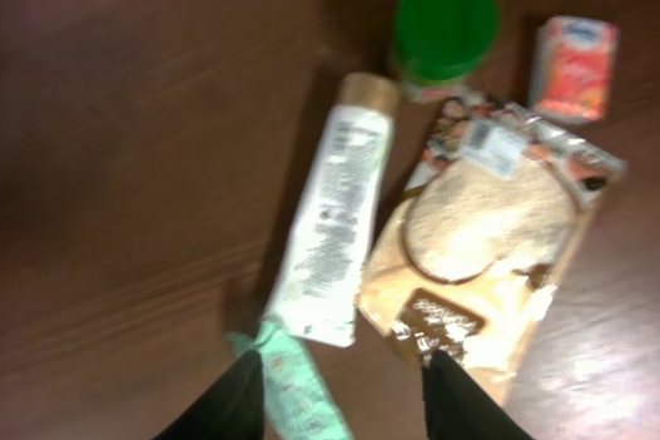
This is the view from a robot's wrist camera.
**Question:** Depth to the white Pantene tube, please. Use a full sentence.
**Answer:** Along the camera's viewing axis, the white Pantene tube is 32.2 centimetres out.

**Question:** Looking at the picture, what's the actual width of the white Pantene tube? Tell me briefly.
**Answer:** Edge to edge, the white Pantene tube spans 6.0 centimetres.

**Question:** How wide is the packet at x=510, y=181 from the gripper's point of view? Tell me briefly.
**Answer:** The true width of the packet at x=510, y=181 is 14.4 centimetres.

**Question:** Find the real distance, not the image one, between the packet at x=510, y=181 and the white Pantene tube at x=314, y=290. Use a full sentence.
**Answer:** Taking depth into account, the packet at x=510, y=181 and the white Pantene tube at x=314, y=290 are 18.1 centimetres apart.

